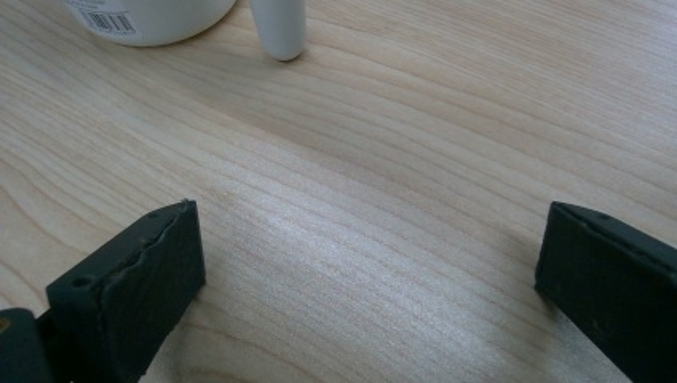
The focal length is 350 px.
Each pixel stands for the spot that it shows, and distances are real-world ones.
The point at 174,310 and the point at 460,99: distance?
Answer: 110 millimeters
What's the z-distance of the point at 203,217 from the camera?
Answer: 105 millimeters
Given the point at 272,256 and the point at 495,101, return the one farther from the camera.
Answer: the point at 495,101
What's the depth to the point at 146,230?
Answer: 68 millimeters
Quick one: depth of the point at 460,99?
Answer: 124 millimeters
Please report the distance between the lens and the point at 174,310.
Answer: 72 millimeters
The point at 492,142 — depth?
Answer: 116 millimeters
